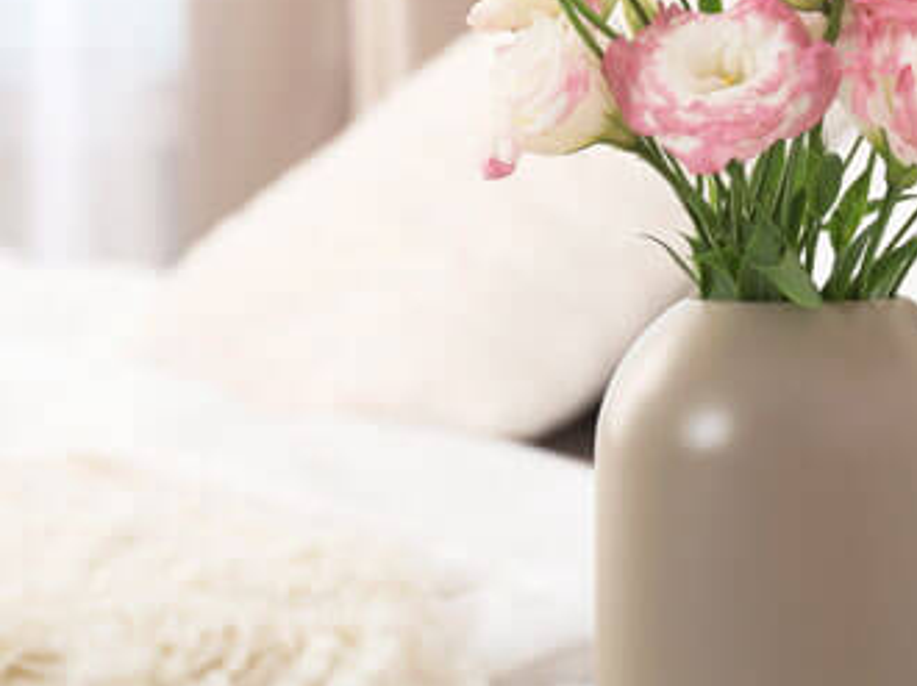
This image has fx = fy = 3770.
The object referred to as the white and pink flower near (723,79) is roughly 7.0 cm long.
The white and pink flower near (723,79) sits 118.6 cm from the camera.
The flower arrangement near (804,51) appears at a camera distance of 118.0 cm.
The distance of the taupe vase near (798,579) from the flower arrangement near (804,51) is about 17.2 cm.
